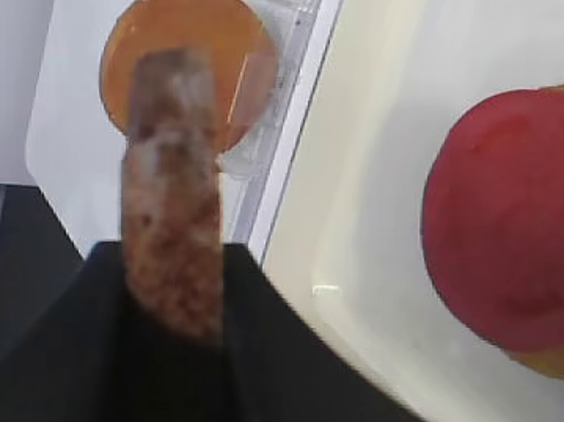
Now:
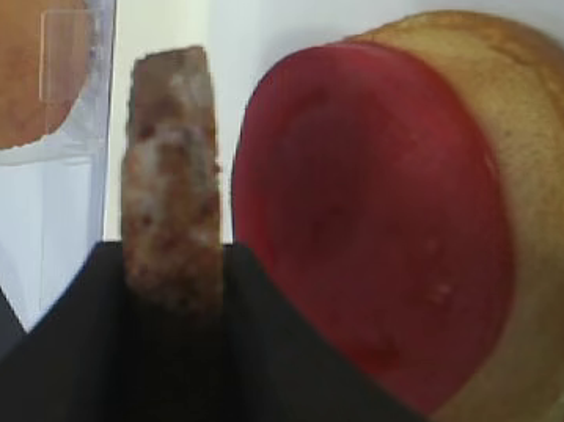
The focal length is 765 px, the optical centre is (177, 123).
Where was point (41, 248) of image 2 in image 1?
hidden
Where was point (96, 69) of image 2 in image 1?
[271, 106]
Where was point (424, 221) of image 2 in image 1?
out of view
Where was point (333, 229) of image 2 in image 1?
[515, 216]
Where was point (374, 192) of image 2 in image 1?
[555, 189]
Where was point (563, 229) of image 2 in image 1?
out of view
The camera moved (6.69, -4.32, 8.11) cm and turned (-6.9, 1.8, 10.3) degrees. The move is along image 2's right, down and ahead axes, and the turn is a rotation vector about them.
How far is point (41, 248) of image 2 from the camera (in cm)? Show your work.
Match in image 1: hidden, so can't triangulate
Estimated depth ≈ 44.1 cm
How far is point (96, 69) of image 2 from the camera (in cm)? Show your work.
Match in image 1: (271, 106)
Lens distortion: small
With the camera's turn undone = (271, 106) rotated by (6.9, -1.8, -10.3) degrees = (235, -1)
Disparity in x = 235 - 96 = 139 px
Pixels from centre = 235 - 177 = 58 px
Depth = (focal length * move right - pixels from centre * move ahead) / disparity = (765 * 6.69 - 58 * 8.11) / 139 = (5117.85 - 470.38) / 139 = 4647.47 / 139 = 33.4 cm
